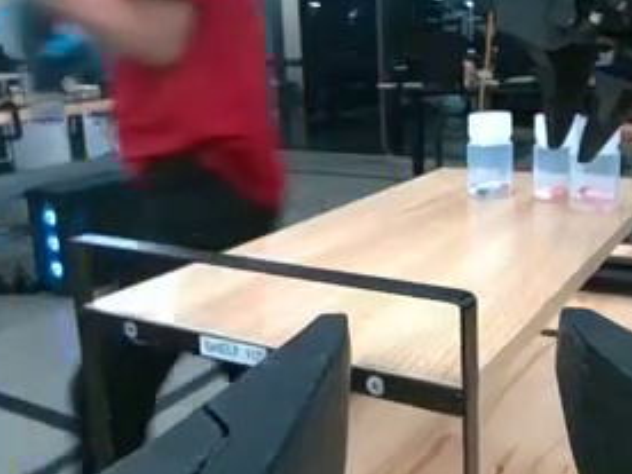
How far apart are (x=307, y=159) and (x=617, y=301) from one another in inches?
174.61

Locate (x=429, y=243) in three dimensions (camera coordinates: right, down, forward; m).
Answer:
(0.069, 0.004, 0.440)

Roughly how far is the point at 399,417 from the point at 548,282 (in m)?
0.215

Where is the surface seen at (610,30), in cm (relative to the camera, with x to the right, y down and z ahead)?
(17.0, -11.9, 41.0)

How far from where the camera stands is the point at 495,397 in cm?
55.5

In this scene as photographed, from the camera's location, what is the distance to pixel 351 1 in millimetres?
4757

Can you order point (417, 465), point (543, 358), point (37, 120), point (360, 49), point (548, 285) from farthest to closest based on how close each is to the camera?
point (360, 49), point (37, 120), point (543, 358), point (417, 465), point (548, 285)

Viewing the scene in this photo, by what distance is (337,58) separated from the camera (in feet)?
15.996

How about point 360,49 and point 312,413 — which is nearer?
point 312,413

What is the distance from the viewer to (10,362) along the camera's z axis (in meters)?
2.861

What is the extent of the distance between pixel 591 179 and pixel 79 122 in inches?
157.50

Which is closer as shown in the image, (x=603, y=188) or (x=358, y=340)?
(x=358, y=340)

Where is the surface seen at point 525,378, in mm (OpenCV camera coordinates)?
(168, 113, 580)

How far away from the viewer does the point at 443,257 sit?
0.412 meters

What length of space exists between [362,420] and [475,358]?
0.296m

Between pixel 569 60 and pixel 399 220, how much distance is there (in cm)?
15.1

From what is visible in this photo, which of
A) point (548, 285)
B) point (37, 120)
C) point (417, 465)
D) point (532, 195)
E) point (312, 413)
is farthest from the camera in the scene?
point (37, 120)

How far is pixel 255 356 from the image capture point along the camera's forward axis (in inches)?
12.29

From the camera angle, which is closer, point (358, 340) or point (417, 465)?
point (358, 340)

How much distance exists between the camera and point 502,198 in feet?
1.789

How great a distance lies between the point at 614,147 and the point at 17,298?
346.2 cm

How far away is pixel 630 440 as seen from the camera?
78mm

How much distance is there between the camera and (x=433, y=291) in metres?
0.261
